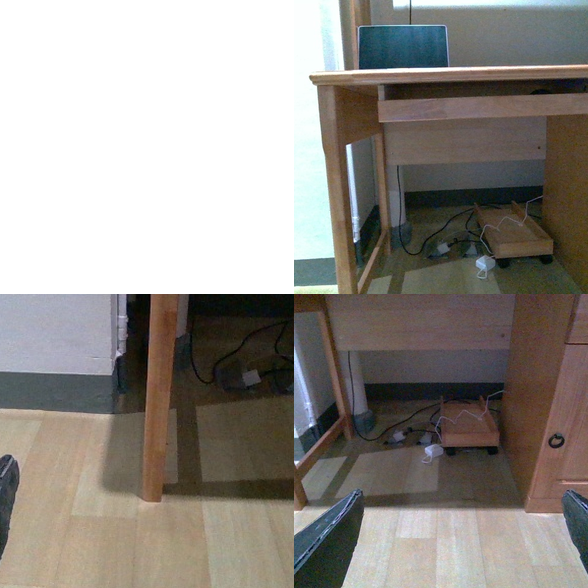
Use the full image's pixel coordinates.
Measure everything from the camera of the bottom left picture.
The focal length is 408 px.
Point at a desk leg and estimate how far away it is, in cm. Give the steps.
Position in the image: (160, 342)
Edges: (150, 319), (176, 320)
Size in pixels = √((176 - 150)² + (320 - 319)²) = 26 px
Physical size ≈ 3.8 cm
Depth = focal length · physical size / size in pixels = 408 · 3.8 / 26 = 59.6 cm
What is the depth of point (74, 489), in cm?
79.6
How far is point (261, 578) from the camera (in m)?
0.637
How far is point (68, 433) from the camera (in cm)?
94.6
